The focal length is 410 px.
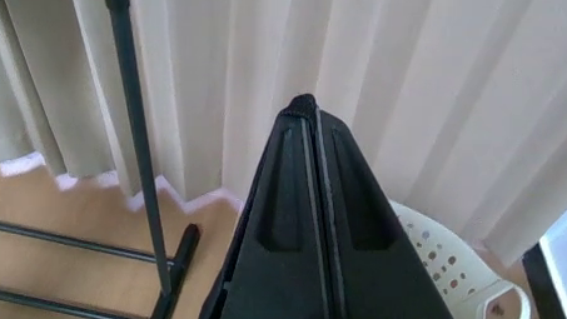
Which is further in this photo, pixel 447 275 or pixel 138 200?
pixel 138 200

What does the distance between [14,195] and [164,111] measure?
0.54 metres

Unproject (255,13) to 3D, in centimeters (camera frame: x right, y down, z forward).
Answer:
(-4.9, -26.5, 72.4)

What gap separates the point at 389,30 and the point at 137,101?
1.455 ft

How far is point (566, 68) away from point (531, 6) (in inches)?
5.98

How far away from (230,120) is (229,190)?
0.25 m

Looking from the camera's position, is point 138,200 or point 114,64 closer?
point 114,64

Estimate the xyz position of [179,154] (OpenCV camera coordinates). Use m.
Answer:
(-0.262, -0.012, 1.028)

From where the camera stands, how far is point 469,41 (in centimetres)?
69.6

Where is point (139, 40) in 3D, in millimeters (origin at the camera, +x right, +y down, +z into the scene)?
(-290, -240, 806)

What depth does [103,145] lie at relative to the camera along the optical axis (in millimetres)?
1066

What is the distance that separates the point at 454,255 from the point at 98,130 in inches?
34.07

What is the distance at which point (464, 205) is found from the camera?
3.343ft

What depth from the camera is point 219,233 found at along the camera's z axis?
1094 mm

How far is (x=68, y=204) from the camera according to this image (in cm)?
111.5

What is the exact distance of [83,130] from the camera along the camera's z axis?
1.02m

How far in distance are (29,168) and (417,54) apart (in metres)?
1.12

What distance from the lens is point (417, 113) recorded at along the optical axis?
0.83m

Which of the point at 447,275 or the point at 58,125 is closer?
the point at 447,275

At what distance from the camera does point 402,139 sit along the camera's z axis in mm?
890

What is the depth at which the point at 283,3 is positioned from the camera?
2.310 feet
